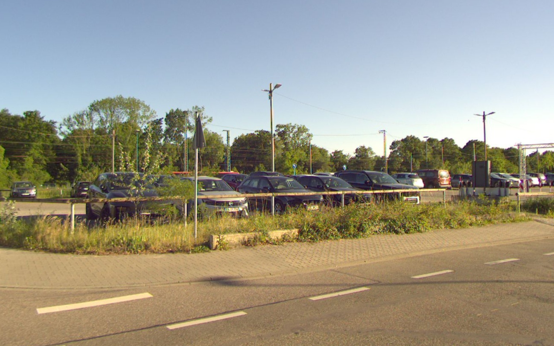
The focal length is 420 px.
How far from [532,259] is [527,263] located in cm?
45

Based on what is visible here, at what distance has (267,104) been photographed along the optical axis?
110 ft

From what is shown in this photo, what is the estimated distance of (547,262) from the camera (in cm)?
732

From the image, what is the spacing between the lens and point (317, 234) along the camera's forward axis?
10.2 meters

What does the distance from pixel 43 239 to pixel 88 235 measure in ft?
4.10

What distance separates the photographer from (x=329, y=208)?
13.2 m

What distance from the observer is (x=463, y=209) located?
13.7 meters

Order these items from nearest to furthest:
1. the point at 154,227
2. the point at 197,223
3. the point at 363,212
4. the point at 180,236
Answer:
the point at 180,236, the point at 154,227, the point at 197,223, the point at 363,212

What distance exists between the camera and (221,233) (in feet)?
29.5

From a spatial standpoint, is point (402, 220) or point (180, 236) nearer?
point (180, 236)

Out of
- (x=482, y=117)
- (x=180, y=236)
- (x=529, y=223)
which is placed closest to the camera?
(x=180, y=236)

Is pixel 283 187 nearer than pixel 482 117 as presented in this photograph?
Yes

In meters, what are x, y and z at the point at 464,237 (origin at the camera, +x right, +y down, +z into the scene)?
(4.33, 1.44, 10.27)

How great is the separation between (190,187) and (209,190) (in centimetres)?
294

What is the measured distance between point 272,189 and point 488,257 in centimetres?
704

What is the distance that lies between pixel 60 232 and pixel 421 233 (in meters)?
8.56

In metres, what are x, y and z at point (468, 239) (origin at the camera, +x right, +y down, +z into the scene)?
(4.38, 1.46, 10.18)

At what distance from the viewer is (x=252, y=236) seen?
9.45 m

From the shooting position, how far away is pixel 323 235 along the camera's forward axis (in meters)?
10.0

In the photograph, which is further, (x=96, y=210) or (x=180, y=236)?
(x=96, y=210)

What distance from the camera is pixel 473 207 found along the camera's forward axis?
1493cm

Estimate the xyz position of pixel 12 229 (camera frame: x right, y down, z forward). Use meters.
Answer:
(-6.82, 1.41, 10.27)

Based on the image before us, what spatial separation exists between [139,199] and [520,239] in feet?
30.9
